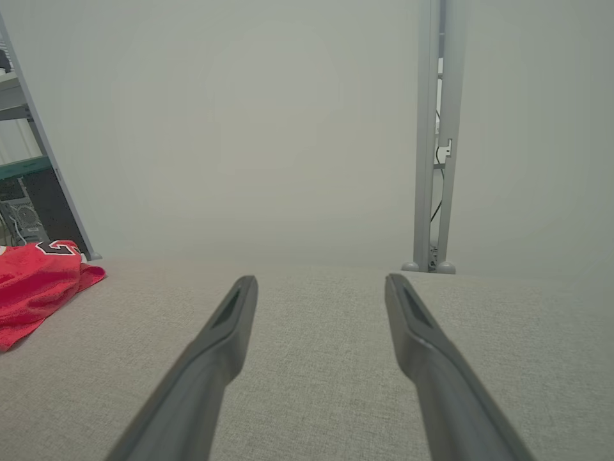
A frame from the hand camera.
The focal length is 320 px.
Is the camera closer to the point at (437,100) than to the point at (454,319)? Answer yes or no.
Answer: no
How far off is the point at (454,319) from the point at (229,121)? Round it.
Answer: 61cm
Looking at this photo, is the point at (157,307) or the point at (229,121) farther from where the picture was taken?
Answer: the point at (229,121)
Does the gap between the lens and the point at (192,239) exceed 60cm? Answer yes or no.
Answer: yes
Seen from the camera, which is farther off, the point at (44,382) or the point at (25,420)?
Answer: the point at (44,382)
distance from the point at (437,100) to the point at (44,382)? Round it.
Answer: 69cm
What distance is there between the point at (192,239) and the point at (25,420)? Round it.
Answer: 63cm
